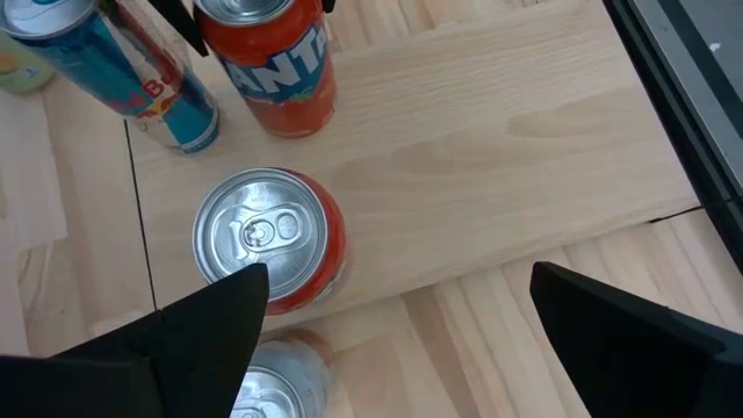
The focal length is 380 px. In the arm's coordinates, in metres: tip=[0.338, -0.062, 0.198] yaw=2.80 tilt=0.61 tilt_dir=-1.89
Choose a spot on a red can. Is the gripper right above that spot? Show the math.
Red can: pixel (267, 237)
Spot straight below the gripper: (386, 295)
Offset right in the picture ≈ -0.051 m
Offset up in the picture ≈ 0.019 m
Picture right, in the arm's axes = (cos(yaw), sin(yaw)) = (cos(2.80), sin(2.80)) = (-0.942, 0.335)
Picture up, in the arm's axes = (-sin(yaw), cos(yaw)) = (-0.335, -0.942)
Move = offset right × picture right + offset up × picture up = -0.051 × (-0.942, 0.335) + 0.019 × (-0.335, -0.942) = (0.042, -0.035) m
New position = tip + move = (0.338, -0.062) + (0.042, -0.035) = (0.380, -0.097) m
Distance to move = √(0.042² + (-0.035)²) = 0.055 m
Lined up (within 0.02 m)? 0.055 ≥ 0.02, so no
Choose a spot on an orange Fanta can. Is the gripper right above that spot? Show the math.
Orange Fanta can: pixel (273, 58)
Spot straight below the gripper: (386, 295)
Offset right in the picture ≈ -0.060 m
Offset up in the picture ≈ 0.116 m
Picture right, in the arm's axes = (cos(yaw), sin(yaw)) = (cos(2.80), sin(2.80)) = (-0.942, 0.335)
Picture up, in the arm's axes = (-sin(yaw), cos(yaw)) = (-0.335, -0.942)
Move = offset right × picture right + offset up × picture up = -0.060 × (-0.942, 0.335) + 0.116 × (-0.335, -0.942) = (0.018, -0.129) m
New position = tip + move = (0.338, -0.062) + (0.018, -0.129) = (0.356, -0.191) m
Distance to move = √(0.018² + (-0.129)²) = 0.130 m
Lined up (within 0.02 m)? 0.130 ≥ 0.02, so no
